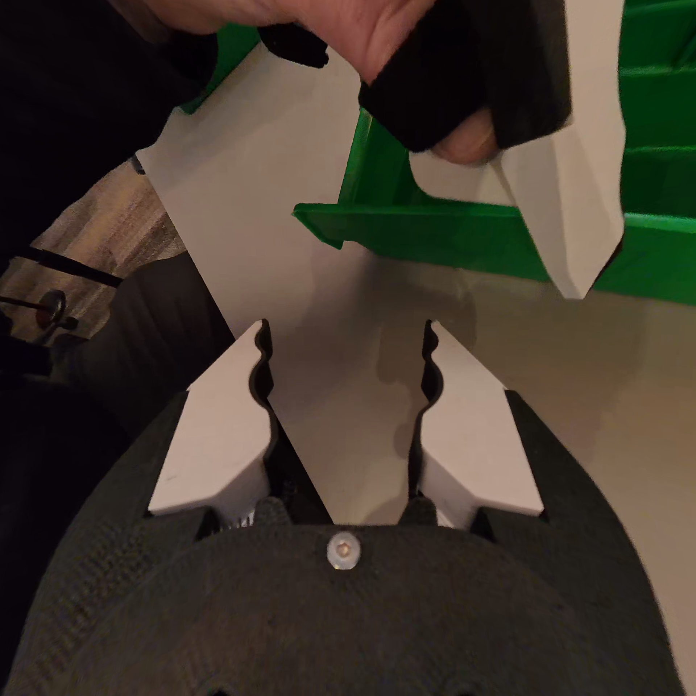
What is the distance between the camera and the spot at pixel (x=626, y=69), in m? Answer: 0.129 m.
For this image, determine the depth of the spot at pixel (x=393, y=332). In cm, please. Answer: 21.3 cm.
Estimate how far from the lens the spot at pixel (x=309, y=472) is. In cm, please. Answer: 21.9 cm.
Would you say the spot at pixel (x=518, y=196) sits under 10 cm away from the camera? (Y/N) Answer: Y.
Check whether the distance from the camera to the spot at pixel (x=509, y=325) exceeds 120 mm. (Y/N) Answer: Y.
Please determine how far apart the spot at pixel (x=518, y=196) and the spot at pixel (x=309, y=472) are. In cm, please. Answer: 20.8 cm.
